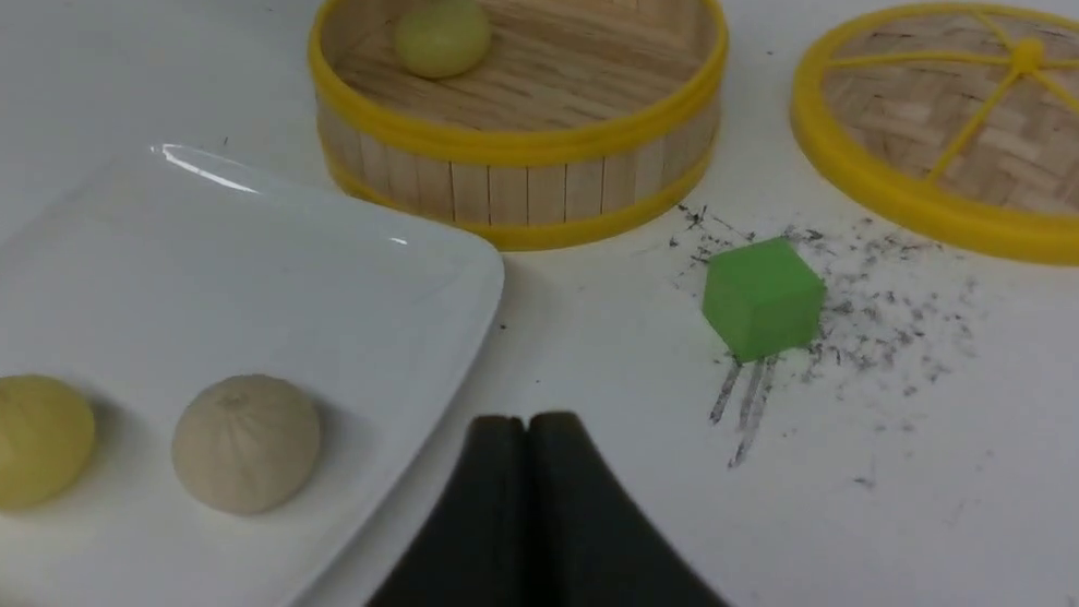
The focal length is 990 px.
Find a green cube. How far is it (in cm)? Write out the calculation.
Position in the image: (763, 297)
Endpoints: (707, 320), (820, 277)
Span in pixels = √((820 - 707)² + (320 - 277)²) = 121 px
Actual span ≈ 5.1 cm
Distance = focal length × actual span / span in pixels = 990 × 5.1 / 121 = 41.7 cm
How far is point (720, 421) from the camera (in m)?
0.399
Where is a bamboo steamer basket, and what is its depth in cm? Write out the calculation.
Position in the image: (515, 138)
Endpoints: (315, 91), (718, 91)
Span in pixels = 718 - 315 = 403 px
Actual span ≈ 19.8 cm
Distance = focal length × actual span / span in pixels = 990 × 19.8 / 403 = 48.6 cm
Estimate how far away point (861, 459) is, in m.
0.382
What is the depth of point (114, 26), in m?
0.695
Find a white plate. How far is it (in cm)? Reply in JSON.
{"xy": [200, 258], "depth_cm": 48.6}
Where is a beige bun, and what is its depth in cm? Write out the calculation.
Position in the image: (248, 440)
Endpoints: (175, 426), (320, 462)
Span in pixels = √((320 - 175)² + (462 - 426)²) = 149 px
Actual span ≈ 5.5 cm
Distance = focal length × actual span / span in pixels = 990 × 5.5 / 149 = 36.5 cm
